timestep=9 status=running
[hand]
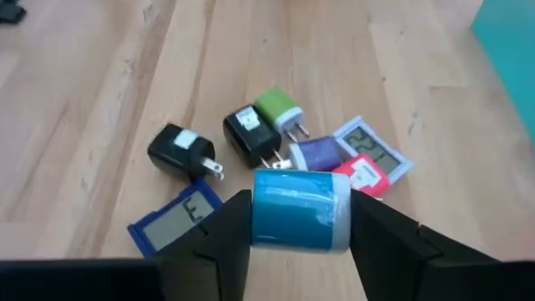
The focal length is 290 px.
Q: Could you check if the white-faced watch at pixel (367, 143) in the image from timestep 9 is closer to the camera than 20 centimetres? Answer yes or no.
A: no
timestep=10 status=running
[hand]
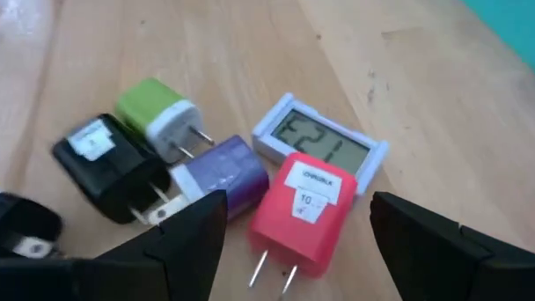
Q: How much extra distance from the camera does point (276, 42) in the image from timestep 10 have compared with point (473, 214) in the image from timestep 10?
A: ~6.5 centimetres
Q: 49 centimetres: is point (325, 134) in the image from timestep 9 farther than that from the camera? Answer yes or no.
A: no
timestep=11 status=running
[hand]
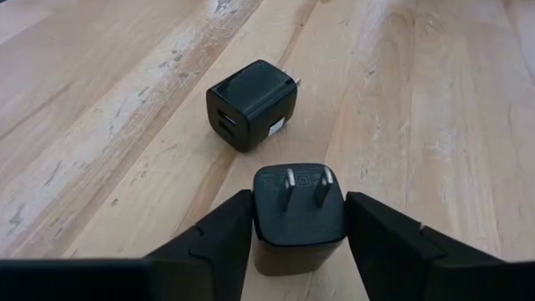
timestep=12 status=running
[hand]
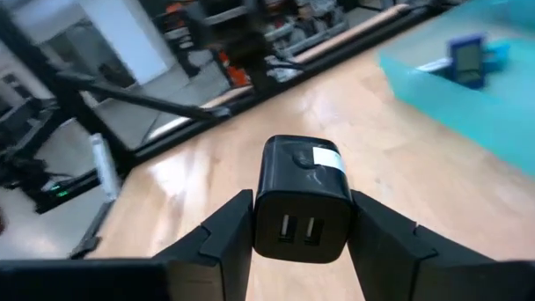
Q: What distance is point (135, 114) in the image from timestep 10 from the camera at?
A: ~13.6 centimetres
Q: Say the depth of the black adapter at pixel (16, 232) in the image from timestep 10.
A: ~11.0 centimetres
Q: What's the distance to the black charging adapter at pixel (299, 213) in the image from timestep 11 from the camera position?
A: ~9.5 centimetres
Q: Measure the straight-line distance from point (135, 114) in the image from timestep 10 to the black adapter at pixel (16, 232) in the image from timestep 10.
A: ~6.6 centimetres
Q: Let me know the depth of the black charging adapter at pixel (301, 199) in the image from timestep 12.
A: ~9.2 centimetres
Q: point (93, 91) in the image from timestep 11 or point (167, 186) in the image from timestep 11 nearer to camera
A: point (167, 186) in the image from timestep 11
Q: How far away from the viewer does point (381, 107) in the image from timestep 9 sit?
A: ~27.4 centimetres
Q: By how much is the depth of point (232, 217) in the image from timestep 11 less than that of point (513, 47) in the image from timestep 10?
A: 11.0 centimetres
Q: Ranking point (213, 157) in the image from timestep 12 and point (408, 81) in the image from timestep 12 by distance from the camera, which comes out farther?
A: point (213, 157) in the image from timestep 12
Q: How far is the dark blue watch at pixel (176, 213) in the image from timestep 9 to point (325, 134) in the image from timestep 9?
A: ~14.2 centimetres
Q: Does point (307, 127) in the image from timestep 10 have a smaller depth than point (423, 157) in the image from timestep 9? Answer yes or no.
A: yes
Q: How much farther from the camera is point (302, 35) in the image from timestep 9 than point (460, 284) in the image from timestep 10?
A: 26.1 centimetres
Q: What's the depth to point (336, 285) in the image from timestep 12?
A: ~23.0 centimetres
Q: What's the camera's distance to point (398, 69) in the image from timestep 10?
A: ~18.8 centimetres
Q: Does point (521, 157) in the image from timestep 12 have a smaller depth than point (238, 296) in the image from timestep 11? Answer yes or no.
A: no
